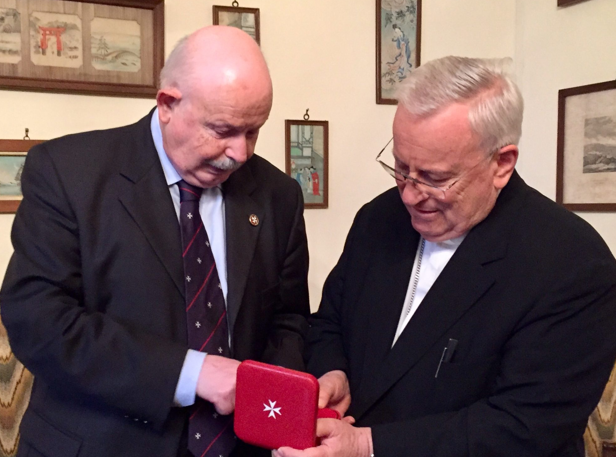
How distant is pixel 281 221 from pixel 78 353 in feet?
2.03

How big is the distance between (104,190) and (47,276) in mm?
230

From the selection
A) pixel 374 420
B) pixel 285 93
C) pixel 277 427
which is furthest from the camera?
pixel 285 93

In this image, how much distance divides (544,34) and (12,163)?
7.73ft

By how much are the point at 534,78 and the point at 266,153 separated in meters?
1.33

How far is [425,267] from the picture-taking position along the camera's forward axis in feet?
4.86

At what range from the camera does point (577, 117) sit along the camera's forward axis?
263cm

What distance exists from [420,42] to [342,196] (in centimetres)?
81

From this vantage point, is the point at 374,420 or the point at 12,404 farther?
the point at 12,404

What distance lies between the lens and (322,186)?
265 centimetres

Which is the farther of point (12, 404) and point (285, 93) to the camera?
point (285, 93)

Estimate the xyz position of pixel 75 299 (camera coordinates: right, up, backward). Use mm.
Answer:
(-510, -156, -1297)

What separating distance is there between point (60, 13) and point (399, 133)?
1.54 meters

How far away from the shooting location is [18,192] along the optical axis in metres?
2.20

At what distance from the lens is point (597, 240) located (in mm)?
1329

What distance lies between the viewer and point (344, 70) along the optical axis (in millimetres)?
2675

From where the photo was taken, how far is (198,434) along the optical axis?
4.42 feet

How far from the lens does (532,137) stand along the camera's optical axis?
2849 millimetres

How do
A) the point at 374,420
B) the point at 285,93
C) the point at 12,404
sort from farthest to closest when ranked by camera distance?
1. the point at 285,93
2. the point at 12,404
3. the point at 374,420

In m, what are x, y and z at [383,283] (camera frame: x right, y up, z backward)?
(0.19, -0.14, -1.50)

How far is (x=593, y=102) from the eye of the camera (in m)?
2.56

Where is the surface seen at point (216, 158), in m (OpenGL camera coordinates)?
(-0.21, 0.16, -1.36)

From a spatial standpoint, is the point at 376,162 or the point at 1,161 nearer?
the point at 1,161
